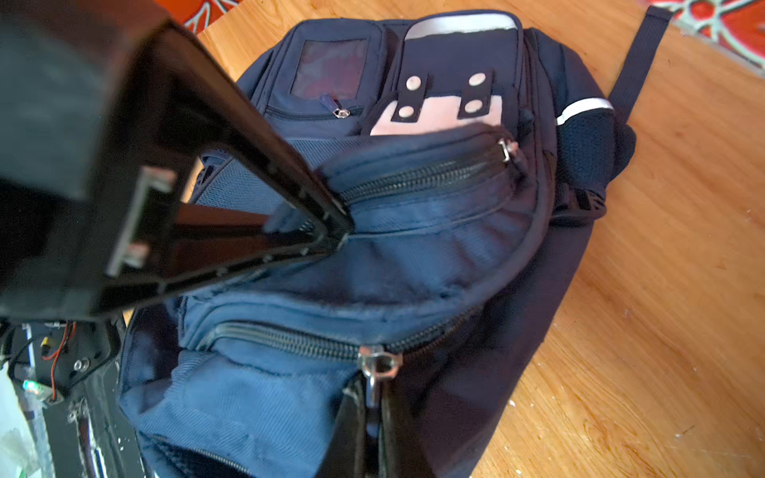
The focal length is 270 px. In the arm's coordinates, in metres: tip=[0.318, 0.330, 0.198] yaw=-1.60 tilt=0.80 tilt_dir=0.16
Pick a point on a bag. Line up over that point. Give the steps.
Bag: at (346, 364)
Where the gripper would land: (370, 383)
Error right in the picture ≈ -0.009 m
Error up in the picture ≈ 0.006 m
Picture right, in the arm's axes = (cos(yaw), sin(yaw)) = (cos(-1.60), sin(-1.60)) = (-0.029, -1.000)
Picture up, in the arm's axes = (-sin(yaw), cos(yaw)) = (1.000, -0.029)
Move = error right × picture right + error up × picture up = -0.009 × (-0.029, -1.000) + 0.006 × (1.000, -0.029) = (0.006, 0.009) m
Target = tip + move = (0.318, 0.330) + (0.006, 0.009) = (0.324, 0.339) m
Length of the move = √(0.006² + 0.009²) = 0.011 m
Lined up before moving (within 0.02 m)? 0.011 < 0.02, so yes
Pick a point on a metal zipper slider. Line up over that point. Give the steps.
Metal zipper slider: at (341, 113)
Where the gripper would land: (370, 383)
Error right in the picture ≈ -0.053 m
Error up in the picture ≈ 0.211 m
Picture right, in the arm's axes = (cos(yaw), sin(yaw)) = (cos(-1.60), sin(-1.60)) = (-0.029, -1.000)
Picture up, in the arm's axes = (-sin(yaw), cos(yaw)) = (1.000, -0.029)
Move = error right × picture right + error up × picture up = -0.053 × (-0.029, -1.000) + 0.211 × (1.000, -0.029) = (0.213, 0.047) m
Target = tip + move = (0.318, 0.330) + (0.213, 0.047) = (0.531, 0.377) m
Length of the move = √(0.213² + 0.047²) = 0.218 m
Lined up before moving (within 0.02 m)? 0.218 ≥ 0.02, so no
